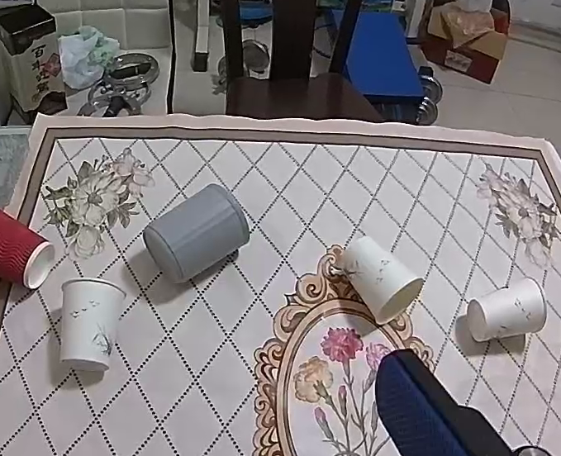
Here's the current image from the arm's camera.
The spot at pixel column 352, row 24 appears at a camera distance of 1325 millimetres.
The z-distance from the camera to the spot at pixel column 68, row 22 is 1291 millimetres.
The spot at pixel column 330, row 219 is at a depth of 685 millimetres.
